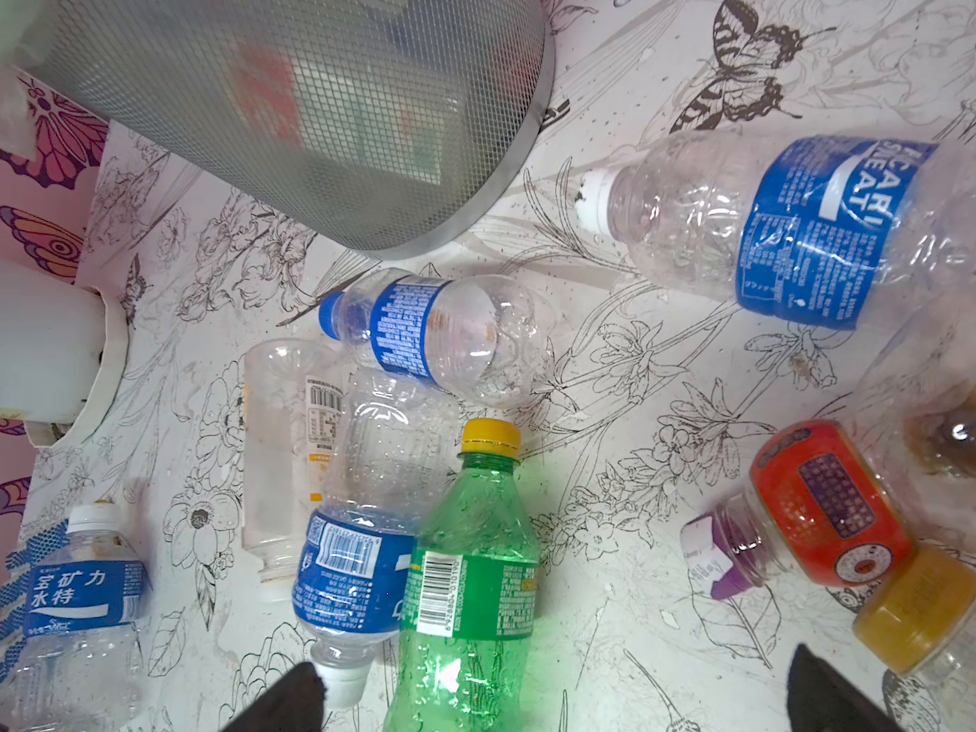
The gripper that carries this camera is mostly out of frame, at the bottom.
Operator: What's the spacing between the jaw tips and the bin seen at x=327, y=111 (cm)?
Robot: 25.1 centimetres.
